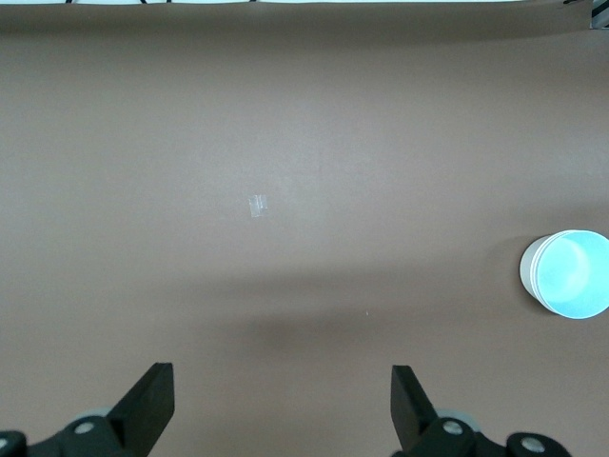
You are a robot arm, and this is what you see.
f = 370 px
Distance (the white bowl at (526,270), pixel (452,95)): 0.271 metres
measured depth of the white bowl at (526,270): 0.522 metres
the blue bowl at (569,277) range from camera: 0.532 metres
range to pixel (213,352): 0.534 metres
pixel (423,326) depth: 0.540 metres
